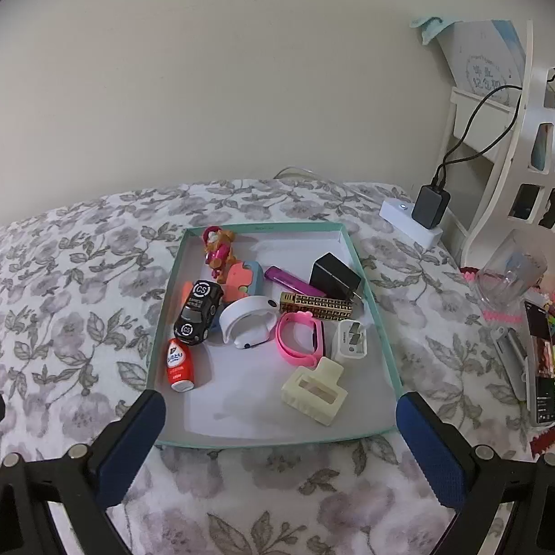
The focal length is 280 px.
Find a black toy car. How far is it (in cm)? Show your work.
Pixel: (191, 327)
Opposite edges: (185, 343), (210, 281)
Span in pixels = sqrt((210 - 185)**2 + (343 - 281)**2) = 67 px
True span ~ 6.8 cm
Distance from the camera = focal length * true span / span in pixels = 280 * 6.8 / 67 = 28.4 cm
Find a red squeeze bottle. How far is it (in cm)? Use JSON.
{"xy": [178, 354], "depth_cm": 26.0}
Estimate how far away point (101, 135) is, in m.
0.452
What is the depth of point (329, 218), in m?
0.453
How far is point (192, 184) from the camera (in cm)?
53.8
